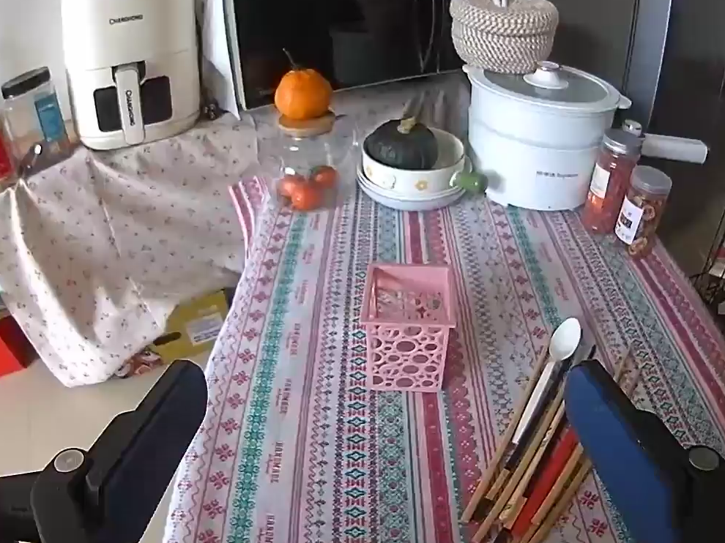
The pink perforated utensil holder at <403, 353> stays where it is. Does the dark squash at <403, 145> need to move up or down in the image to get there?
down

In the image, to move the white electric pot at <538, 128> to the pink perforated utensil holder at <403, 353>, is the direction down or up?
down

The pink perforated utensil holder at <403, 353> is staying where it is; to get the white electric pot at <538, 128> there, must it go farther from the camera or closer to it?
closer

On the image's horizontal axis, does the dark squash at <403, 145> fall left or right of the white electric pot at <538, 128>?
left

